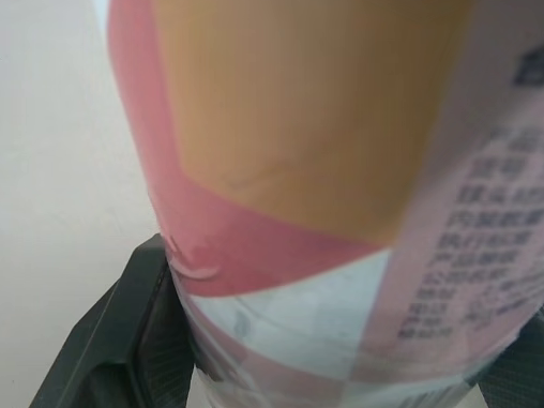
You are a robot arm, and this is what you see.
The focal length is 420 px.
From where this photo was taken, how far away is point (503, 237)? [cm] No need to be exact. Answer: approx. 5 cm
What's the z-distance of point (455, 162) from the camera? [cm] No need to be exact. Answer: approx. 4 cm
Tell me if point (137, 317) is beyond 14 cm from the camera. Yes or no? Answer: no
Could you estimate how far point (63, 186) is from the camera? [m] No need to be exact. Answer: approx. 0.12 m
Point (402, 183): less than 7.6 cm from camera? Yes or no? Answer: yes
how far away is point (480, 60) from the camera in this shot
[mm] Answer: approx. 39 mm
